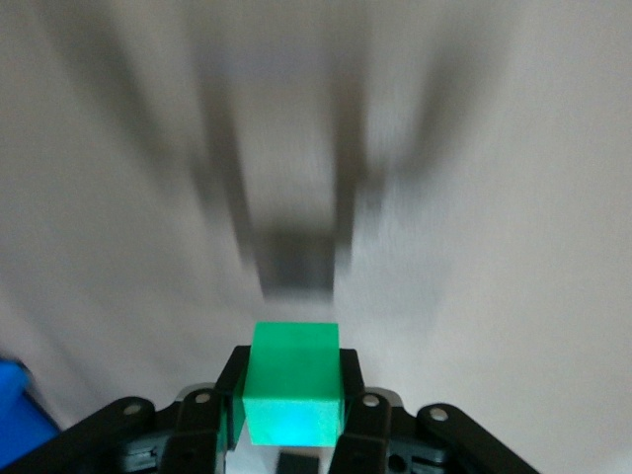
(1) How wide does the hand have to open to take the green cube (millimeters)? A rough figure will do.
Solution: Measured across, the green cube comes to 32 mm.
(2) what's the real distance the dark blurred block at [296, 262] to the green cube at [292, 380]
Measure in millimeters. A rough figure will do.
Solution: In the real scene, the dark blurred block and the green cube are separated by 63 mm, point to point.
